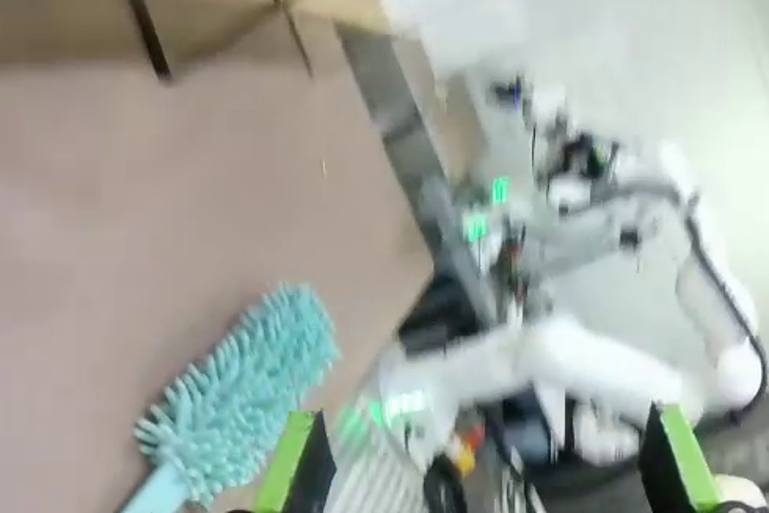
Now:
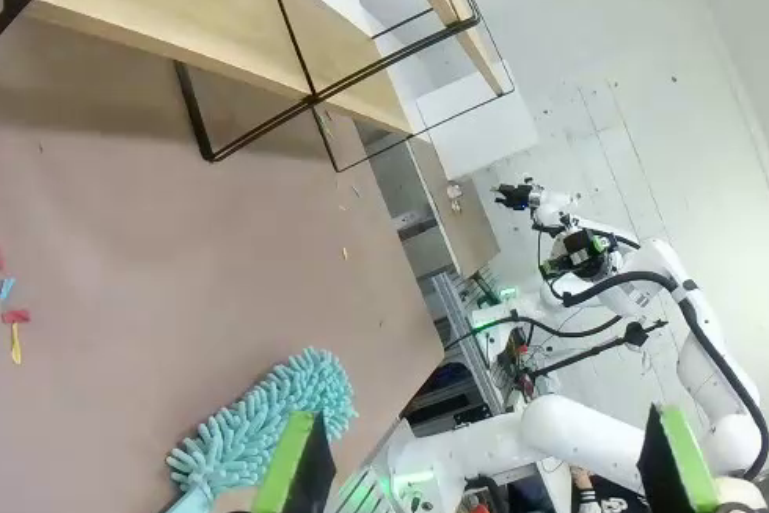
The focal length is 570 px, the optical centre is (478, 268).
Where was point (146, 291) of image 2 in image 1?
[94, 241]
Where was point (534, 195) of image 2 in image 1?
[526, 94]
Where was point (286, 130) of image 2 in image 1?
[256, 41]
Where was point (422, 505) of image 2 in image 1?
[415, 432]
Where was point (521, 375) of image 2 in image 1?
[515, 282]
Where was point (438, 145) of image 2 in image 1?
[426, 47]
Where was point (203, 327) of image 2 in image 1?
[162, 273]
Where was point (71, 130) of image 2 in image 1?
[0, 70]
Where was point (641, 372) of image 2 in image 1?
[635, 278]
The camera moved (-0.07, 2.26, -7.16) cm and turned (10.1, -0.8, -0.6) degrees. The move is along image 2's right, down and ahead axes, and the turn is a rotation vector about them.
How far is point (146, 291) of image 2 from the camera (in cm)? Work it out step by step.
Match in image 1: (94, 241)
Lens distortion: too large to triangulate
Depth ≈ 46.1 cm
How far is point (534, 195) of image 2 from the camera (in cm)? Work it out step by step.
Match in image 1: (526, 94)
Lens distortion: small
With the camera's turn undone = (526, 94) rotated by (-10.1, 0.8, 0.6) degrees = (533, 200)
Parallax in y = 200 - 195 = 5 px, too small to triangulate
Depth ≈ 235.1 cm
